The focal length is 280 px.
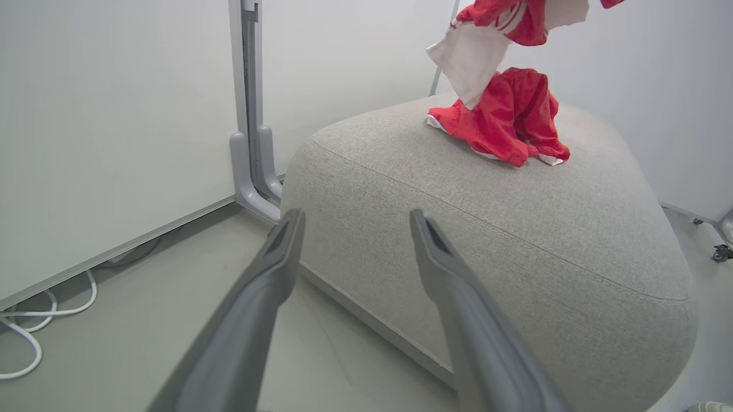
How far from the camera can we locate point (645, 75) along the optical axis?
964mm

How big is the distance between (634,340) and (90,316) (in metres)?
0.784

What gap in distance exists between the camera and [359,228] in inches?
15.10

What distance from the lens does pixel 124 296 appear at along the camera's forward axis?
0.517 meters

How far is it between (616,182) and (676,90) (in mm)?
992

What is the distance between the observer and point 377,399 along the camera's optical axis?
1.459ft

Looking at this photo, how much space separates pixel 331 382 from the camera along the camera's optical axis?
1.496ft

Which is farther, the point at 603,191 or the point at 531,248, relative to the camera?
the point at 603,191

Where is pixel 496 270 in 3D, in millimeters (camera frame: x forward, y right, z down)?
(298, 138, 78)

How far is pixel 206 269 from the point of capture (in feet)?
1.977

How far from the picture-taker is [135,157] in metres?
0.484

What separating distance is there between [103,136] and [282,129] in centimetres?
39.1

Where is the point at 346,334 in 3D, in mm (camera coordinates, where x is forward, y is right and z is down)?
(530, -40, 261)

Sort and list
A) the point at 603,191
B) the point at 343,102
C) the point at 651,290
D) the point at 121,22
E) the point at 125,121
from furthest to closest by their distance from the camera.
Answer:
1. the point at 343,102
2. the point at 125,121
3. the point at 121,22
4. the point at 603,191
5. the point at 651,290

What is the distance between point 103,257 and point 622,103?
5.379ft

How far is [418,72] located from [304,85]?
71.1 cm

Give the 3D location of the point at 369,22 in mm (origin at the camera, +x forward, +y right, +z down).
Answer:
(851, 6, -542)

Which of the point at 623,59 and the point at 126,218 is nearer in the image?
the point at 126,218

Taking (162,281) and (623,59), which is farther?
(623,59)

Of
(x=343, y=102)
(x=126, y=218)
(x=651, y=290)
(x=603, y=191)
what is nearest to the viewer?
(x=651, y=290)

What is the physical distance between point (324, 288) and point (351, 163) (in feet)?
0.836

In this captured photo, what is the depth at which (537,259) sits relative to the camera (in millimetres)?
284

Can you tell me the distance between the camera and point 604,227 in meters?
0.297
